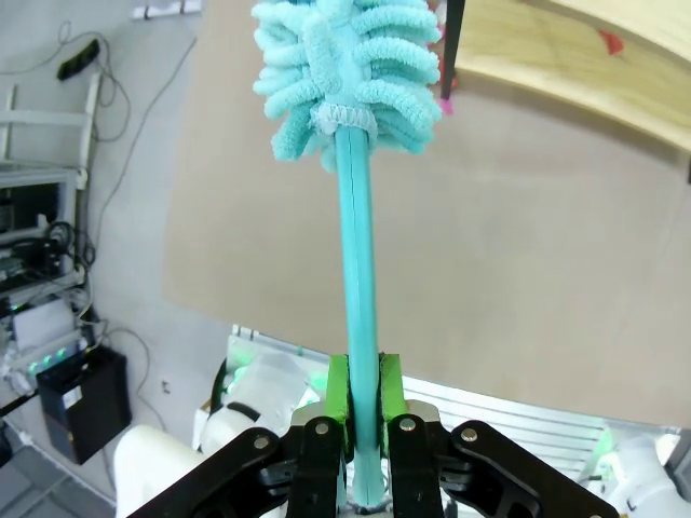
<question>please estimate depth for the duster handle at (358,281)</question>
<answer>It's 4.5 inches away.</answer>
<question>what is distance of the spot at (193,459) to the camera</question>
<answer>It's 17.9 inches away.</answer>
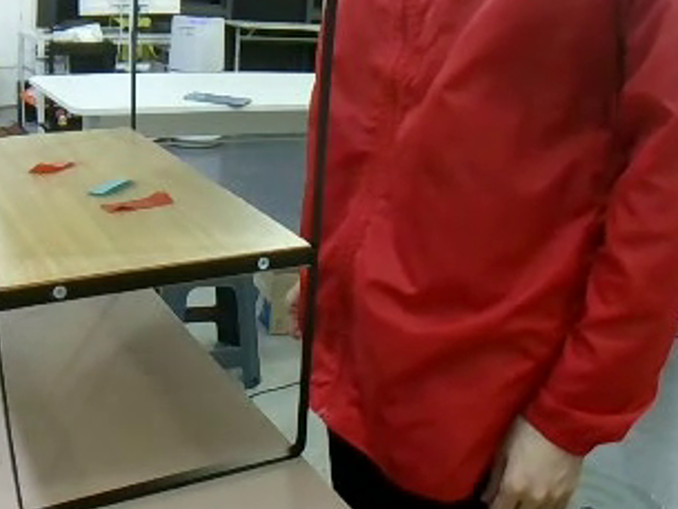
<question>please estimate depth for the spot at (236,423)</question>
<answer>It's 24.0 inches away.</answer>
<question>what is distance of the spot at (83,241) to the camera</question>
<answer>It's 19.5 inches away.</answer>
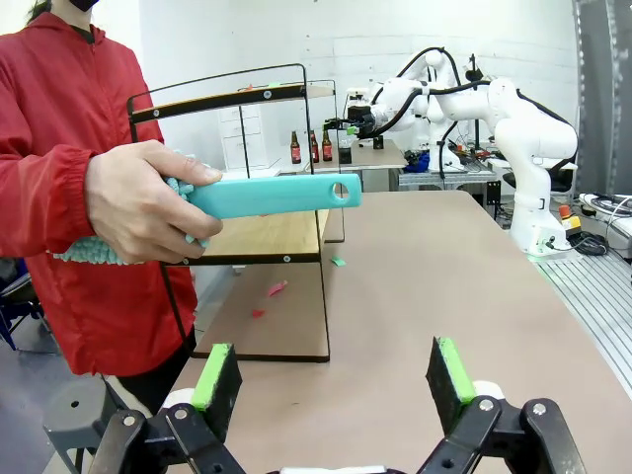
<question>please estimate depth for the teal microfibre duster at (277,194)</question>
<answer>It's 11.1 inches away.</answer>
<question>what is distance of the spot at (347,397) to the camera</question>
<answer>It's 15.7 inches away.</answer>
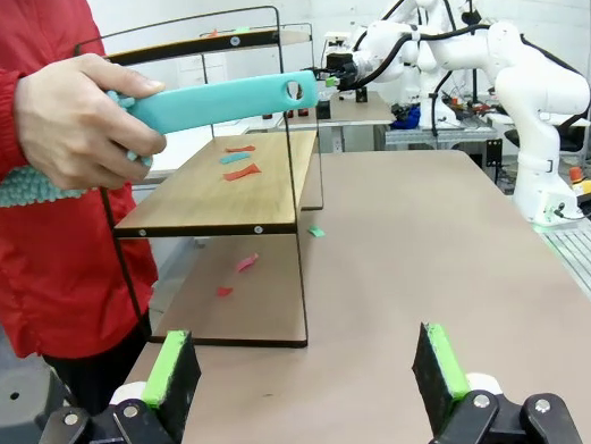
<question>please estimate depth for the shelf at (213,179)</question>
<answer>It's 20.9 inches away.</answer>
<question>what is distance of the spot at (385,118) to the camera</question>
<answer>It's 80.1 inches away.</answer>
